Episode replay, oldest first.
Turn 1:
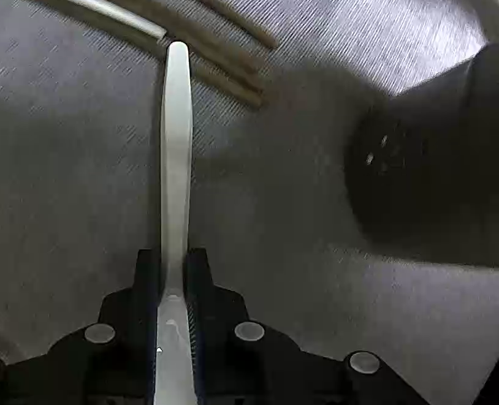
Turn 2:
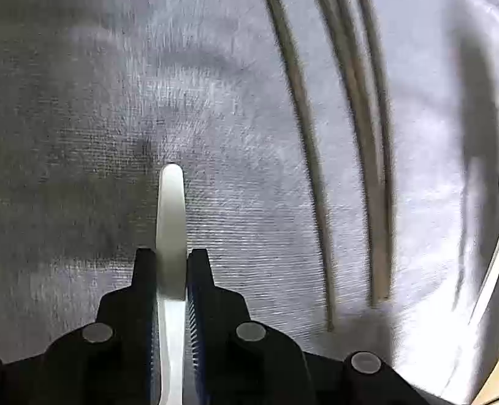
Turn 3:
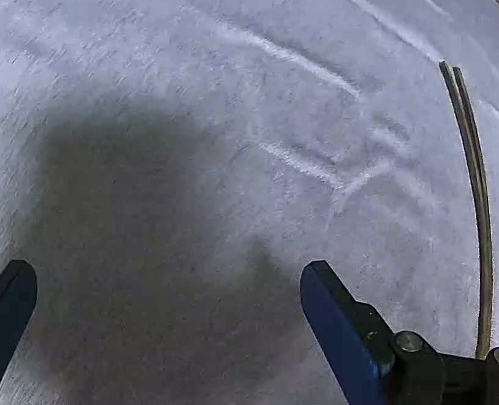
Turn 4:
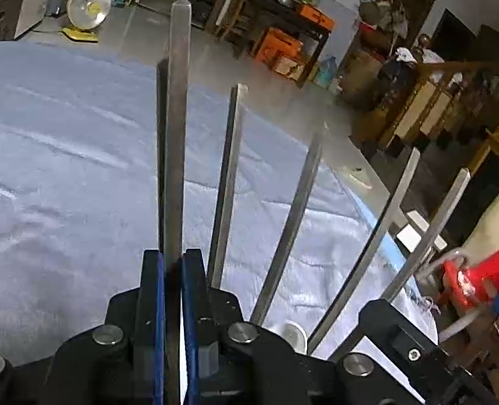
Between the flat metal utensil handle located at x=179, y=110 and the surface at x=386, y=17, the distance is 557 cm.
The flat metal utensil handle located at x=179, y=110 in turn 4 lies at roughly 10 cm from the camera.
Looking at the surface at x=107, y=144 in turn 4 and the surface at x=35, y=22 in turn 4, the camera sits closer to the surface at x=107, y=144 in turn 4.
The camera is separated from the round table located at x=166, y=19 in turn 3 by 20 cm.
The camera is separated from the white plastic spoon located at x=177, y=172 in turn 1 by 11 cm.
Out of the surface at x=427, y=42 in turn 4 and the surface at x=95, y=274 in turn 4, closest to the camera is the surface at x=95, y=274 in turn 4.
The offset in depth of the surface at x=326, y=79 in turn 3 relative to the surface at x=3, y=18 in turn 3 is 7 cm.
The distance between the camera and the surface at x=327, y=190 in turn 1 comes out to 13 cm.
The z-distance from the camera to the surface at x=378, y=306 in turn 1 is 14 cm.
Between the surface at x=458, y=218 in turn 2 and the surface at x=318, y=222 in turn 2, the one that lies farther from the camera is the surface at x=458, y=218 in turn 2.
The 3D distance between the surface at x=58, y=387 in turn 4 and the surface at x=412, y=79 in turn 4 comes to 355 cm.
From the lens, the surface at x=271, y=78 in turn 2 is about 17 cm away.
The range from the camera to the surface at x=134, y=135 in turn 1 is 11 cm.
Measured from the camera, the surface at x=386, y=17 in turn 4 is 463 cm away.
